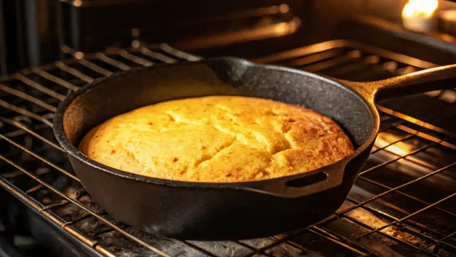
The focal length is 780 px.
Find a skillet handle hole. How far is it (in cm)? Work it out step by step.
Pixel: (307, 180)
Endpoints: (285, 185), (327, 175)
Span in the image = √((327 − 285)² + (185 − 175)²) = 43 px
True span ≈ 3.1 cm
Distance = focal length × true span ÷ span in the image = 780 × 3.1 ÷ 43 = 56.2 cm
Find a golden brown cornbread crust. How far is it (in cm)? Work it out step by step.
Pixel: (217, 139)
Endpoints: (81, 142), (348, 139)
Span in the image = √((348 − 81)² + (142 − 139)²) = 267 px
True span ≈ 23.2 cm
Distance = focal length × true span ÷ span in the image = 780 × 23.2 ÷ 267 = 67.8 cm
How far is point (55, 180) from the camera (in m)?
0.75
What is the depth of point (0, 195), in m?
0.73
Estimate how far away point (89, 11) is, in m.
0.99
